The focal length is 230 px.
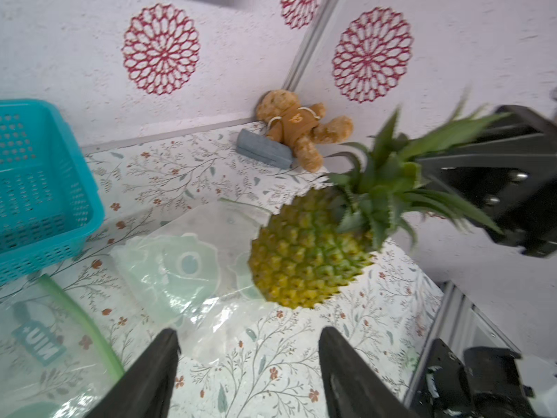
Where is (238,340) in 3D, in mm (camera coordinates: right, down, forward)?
(-67, 199, 374)

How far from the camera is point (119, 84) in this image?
0.426m

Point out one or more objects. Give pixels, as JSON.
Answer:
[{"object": "zip-top bag", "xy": [182, 267]}]

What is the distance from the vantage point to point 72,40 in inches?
13.06

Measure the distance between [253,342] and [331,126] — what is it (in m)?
0.534

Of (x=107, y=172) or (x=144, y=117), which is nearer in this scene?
(x=107, y=172)

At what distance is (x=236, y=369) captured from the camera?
13.78 inches

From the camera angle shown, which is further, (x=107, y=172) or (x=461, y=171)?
(x=107, y=172)

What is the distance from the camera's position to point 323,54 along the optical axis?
742 millimetres

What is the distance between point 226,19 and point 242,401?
666mm

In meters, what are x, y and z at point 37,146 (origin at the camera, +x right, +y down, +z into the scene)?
(-0.412, -0.100, 0.355)

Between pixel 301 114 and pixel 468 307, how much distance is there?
2.178 ft

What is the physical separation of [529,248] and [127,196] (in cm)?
52.7

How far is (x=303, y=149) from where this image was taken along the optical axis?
0.659m

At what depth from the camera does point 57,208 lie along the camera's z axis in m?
0.355

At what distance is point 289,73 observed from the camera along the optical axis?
2.528 ft

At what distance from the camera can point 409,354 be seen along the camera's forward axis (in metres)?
0.509

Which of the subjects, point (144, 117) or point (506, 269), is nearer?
point (144, 117)
